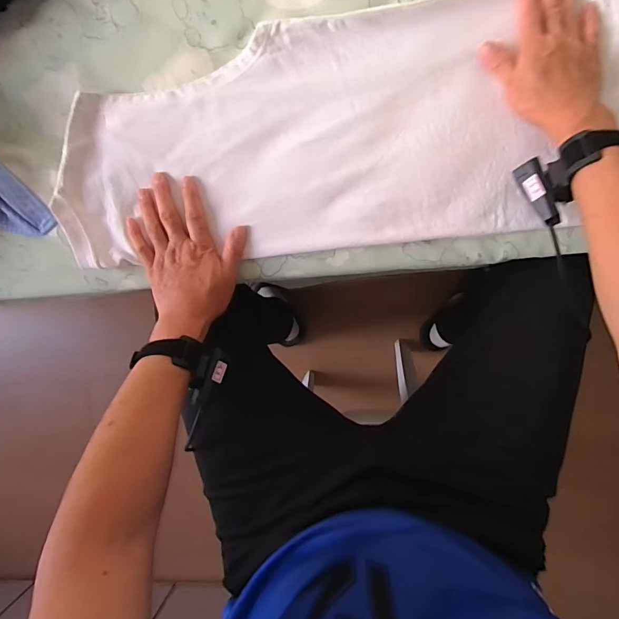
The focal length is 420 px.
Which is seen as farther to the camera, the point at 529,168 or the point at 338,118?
the point at 338,118

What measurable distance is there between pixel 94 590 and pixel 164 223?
37.5 cm

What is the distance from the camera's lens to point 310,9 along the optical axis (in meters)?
0.489

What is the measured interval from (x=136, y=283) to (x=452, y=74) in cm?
46.3

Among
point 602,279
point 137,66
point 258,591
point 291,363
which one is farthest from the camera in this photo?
point 291,363

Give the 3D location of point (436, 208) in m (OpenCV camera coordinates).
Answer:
(0.150, -0.119, 0.488)

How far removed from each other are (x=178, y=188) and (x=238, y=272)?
0.409 ft

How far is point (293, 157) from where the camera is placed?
0.506 metres

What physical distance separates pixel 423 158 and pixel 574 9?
223 mm

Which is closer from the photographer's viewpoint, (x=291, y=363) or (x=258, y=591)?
(x=258, y=591)

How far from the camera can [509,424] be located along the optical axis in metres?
0.535

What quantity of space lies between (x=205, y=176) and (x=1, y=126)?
0.288 meters

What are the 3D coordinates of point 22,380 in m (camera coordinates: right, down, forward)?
(-0.960, 0.237, 1.446)

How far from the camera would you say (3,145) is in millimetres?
563

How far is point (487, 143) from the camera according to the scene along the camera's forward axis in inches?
18.88

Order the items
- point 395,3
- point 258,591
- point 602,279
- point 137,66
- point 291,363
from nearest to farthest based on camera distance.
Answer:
point 602,279 < point 258,591 < point 395,3 < point 137,66 < point 291,363

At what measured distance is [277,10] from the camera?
1.633 feet

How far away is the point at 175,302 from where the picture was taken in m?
0.503

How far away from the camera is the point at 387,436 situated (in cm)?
55.7

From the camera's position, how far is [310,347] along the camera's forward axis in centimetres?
111.1

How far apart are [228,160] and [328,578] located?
1.487 feet

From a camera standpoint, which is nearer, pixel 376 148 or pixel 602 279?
pixel 602 279

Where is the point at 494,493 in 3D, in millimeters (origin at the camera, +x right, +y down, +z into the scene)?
(234, 231, 520)
